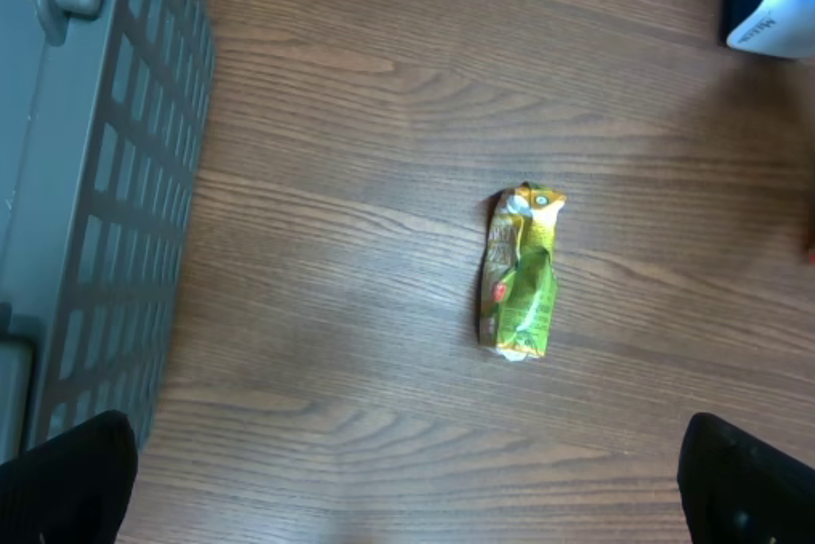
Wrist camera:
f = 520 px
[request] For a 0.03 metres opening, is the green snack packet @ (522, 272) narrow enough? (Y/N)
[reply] N
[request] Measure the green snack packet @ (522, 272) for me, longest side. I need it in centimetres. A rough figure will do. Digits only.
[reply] 14
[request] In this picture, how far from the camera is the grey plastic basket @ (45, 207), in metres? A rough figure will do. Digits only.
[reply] 0.17
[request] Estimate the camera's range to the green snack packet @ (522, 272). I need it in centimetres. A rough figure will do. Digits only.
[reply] 39
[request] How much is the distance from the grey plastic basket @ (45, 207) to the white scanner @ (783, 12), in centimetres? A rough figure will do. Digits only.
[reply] 53
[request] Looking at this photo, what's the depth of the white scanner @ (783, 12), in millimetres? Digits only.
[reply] 419
